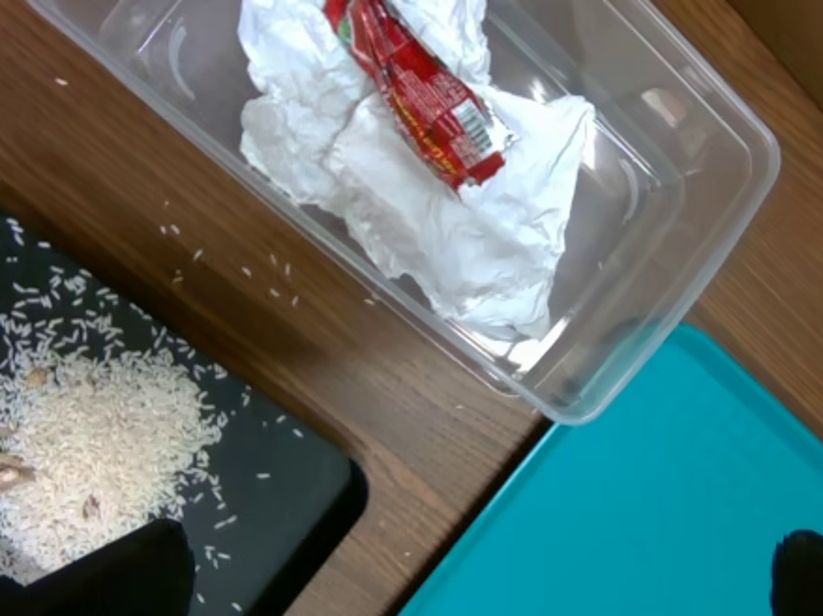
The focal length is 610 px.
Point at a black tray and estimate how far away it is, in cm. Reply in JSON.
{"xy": [287, 489], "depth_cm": 37.1}
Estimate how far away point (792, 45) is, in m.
0.411
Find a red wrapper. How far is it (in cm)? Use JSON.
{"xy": [424, 94], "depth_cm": 33.8}
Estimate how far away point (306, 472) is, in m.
0.373
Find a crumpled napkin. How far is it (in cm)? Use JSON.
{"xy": [430, 178], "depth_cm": 35.6}
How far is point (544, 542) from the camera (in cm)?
41.2
